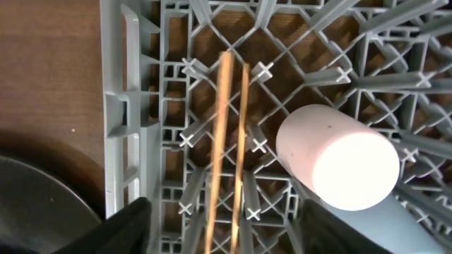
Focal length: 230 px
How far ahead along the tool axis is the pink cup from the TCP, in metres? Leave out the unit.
0.054
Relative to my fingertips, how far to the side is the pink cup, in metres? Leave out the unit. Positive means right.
+0.073
